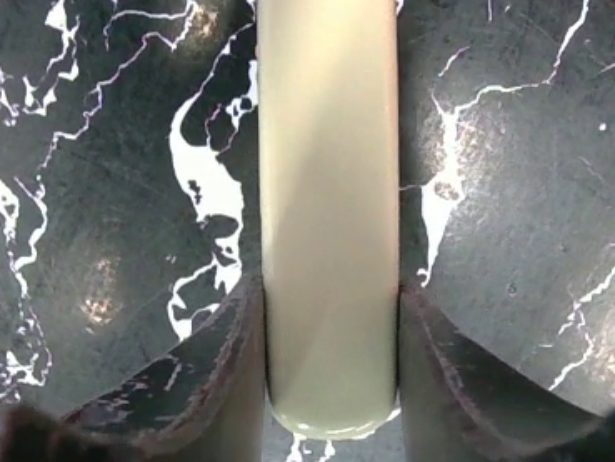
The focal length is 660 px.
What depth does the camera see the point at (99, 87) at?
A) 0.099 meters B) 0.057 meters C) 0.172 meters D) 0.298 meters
C
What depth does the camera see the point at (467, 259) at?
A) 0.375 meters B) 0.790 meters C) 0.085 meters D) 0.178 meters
D
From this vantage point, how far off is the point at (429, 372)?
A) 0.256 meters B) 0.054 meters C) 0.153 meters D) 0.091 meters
D
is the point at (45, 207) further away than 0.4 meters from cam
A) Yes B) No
B
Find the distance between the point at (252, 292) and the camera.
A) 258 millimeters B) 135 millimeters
B
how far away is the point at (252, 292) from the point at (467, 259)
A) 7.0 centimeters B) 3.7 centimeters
A
